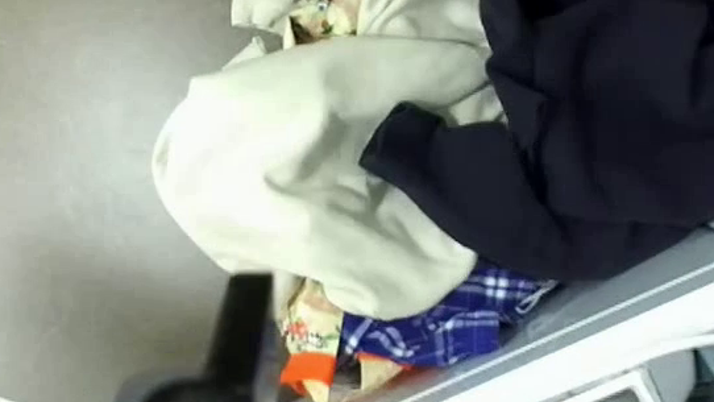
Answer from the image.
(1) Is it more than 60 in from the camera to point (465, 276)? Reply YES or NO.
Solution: NO
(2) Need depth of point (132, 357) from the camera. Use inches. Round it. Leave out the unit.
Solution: 53
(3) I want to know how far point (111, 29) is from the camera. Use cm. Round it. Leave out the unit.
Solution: 132
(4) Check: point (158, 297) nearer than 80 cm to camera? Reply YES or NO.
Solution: NO
